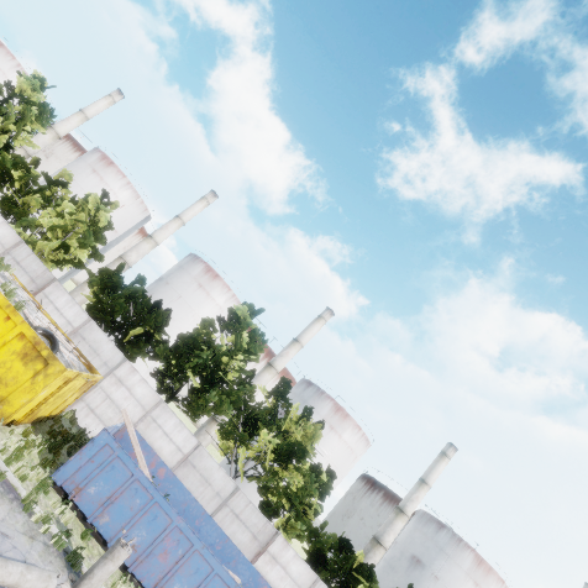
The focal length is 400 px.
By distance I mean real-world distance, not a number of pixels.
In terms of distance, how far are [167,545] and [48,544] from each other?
12.5 feet

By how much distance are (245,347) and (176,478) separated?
352 inches

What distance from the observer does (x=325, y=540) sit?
84.8ft

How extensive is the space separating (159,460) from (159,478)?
0.74 meters

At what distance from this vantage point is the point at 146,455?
56.1 ft

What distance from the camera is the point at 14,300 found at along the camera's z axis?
14.3 meters

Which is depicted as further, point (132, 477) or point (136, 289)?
point (136, 289)

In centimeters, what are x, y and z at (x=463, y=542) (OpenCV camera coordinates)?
(2120, 3138, 5242)

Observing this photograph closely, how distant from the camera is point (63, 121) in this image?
5317cm

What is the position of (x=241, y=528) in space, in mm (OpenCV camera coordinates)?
(-2660, 11427, 19600)

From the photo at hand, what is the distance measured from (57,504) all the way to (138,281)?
16717mm

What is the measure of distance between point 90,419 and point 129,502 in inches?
317

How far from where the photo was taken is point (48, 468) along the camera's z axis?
39.9 ft

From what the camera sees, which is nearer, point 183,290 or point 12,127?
point 12,127

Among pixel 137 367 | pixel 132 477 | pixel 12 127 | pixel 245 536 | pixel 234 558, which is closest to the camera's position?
pixel 132 477

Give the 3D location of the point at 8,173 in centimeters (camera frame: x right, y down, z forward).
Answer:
(-1882, -791, 2458)

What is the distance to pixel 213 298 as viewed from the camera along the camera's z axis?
52255mm

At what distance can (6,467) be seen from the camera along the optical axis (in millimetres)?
10871

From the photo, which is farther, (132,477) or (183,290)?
(183,290)

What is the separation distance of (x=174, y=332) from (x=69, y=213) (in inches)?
1160

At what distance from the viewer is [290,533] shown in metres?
26.0

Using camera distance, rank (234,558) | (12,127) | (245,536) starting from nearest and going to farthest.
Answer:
(234,558) → (245,536) → (12,127)

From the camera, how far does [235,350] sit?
77.3 ft
